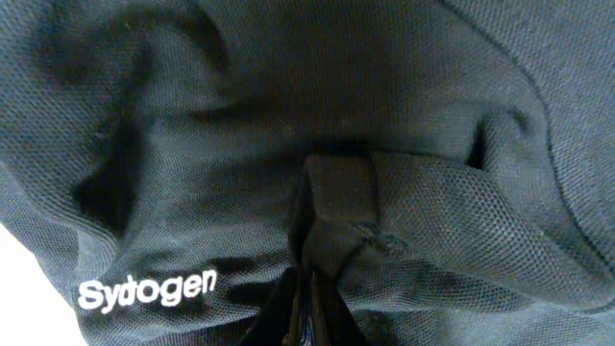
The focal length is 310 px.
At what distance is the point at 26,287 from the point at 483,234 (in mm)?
180

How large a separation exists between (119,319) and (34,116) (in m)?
0.073

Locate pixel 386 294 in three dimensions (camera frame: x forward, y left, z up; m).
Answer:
(0.094, -0.025, -0.037)

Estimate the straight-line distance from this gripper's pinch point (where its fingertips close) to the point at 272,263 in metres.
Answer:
0.013

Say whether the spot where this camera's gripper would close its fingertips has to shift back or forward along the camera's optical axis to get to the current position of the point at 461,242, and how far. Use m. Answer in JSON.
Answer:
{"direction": "back", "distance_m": 0.022}

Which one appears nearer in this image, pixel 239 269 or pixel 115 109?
pixel 115 109

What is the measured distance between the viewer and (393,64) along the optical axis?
0.248ft

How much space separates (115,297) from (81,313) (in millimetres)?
13

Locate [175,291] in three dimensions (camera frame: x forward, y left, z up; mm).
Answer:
(103, 43, -40)

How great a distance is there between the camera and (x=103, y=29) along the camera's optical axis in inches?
2.62

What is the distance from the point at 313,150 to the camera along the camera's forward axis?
0.288 ft

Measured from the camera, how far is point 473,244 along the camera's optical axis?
72mm

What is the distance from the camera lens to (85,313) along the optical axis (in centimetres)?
10.2

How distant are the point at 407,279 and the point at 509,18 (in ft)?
0.236

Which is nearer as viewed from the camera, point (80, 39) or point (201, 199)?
point (80, 39)

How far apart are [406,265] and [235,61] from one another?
0.245ft

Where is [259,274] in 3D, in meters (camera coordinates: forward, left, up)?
(0.103, 0.015, -0.034)

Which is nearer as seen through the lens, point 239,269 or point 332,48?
point 332,48

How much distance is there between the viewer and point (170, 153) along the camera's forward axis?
88mm

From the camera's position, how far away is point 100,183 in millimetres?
79

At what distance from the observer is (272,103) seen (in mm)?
83

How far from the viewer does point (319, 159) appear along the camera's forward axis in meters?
0.083

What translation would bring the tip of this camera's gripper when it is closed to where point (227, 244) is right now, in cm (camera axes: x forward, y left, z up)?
(0.6, 2.5, 1.1)

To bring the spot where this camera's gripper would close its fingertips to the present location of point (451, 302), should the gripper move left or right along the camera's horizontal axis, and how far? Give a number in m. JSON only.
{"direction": "right", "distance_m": 0.043}

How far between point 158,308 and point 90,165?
55 millimetres
